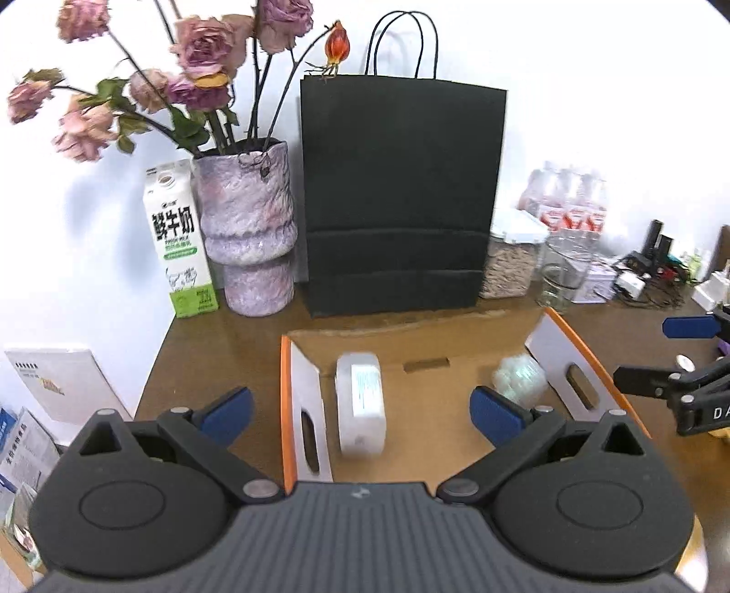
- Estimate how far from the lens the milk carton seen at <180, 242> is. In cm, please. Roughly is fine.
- Around 42 centimetres
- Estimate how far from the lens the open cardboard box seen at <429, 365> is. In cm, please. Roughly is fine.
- Around 41 centimetres
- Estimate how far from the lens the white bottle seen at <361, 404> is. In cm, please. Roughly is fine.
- Around 29 centimetres
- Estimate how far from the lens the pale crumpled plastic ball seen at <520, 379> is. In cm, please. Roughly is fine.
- Around 33 centimetres
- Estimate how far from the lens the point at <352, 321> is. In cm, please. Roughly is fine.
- Around 49 centimetres
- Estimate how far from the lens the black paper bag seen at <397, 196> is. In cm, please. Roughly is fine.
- Around 42 centimetres
